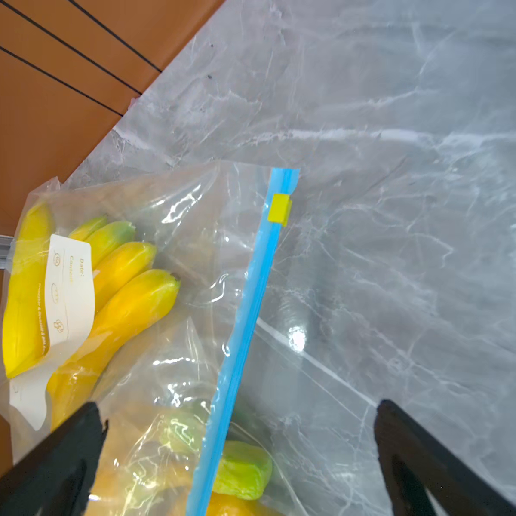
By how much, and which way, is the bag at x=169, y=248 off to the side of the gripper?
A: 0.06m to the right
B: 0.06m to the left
B
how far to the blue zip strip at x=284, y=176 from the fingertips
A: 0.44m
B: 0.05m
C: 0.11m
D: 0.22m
C
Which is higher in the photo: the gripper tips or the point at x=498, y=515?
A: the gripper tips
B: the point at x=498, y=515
A
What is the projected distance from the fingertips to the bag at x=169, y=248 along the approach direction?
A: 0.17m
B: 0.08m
A
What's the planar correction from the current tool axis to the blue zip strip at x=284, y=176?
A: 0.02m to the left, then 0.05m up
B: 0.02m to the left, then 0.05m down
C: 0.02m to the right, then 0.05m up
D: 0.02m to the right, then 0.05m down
C
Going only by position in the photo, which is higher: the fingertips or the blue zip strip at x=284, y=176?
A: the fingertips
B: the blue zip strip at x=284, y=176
B
